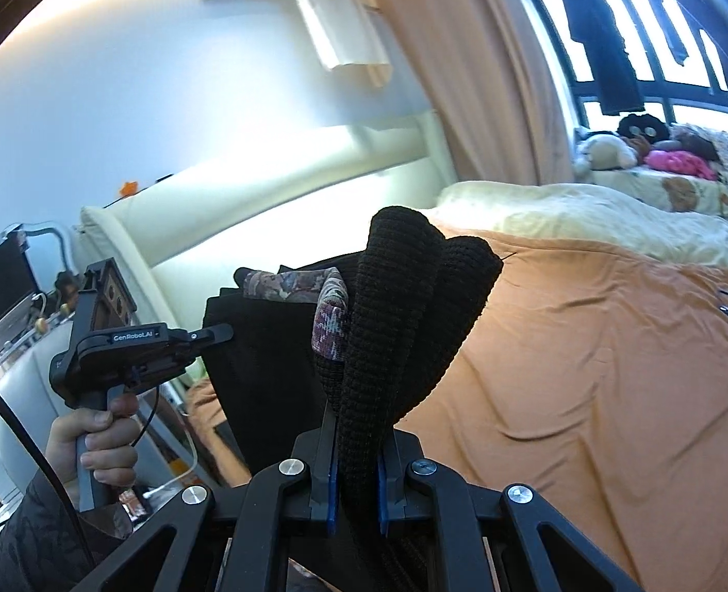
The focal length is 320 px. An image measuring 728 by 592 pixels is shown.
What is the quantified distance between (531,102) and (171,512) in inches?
59.11

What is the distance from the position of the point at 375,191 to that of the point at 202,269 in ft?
2.641

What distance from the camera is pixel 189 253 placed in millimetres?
895

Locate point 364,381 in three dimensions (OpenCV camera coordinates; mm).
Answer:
(0, 21, 81)

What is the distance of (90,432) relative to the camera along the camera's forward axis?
0.516 feet

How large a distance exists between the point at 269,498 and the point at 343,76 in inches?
64.80

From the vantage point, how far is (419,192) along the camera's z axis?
1563mm

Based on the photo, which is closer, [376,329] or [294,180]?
[376,329]

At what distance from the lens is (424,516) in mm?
64

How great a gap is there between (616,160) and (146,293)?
1807 mm

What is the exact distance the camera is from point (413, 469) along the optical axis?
0.076 m

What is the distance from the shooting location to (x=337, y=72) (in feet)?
4.222

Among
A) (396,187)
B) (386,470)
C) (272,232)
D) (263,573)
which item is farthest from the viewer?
(396,187)

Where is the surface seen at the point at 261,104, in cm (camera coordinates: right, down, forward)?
(-39.1, -75.8, 109.4)

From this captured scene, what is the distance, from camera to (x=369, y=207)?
1.358 m

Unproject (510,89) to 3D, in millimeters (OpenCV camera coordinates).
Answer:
(609, -890, 1103)

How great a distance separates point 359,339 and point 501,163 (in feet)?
5.017

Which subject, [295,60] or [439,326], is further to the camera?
[295,60]

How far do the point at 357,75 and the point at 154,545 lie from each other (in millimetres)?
1731

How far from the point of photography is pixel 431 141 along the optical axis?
5.062 ft

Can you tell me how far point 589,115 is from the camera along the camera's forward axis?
1347mm

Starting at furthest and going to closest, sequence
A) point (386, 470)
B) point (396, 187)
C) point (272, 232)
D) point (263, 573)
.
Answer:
point (396, 187), point (272, 232), point (386, 470), point (263, 573)

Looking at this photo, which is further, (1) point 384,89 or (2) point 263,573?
(1) point 384,89
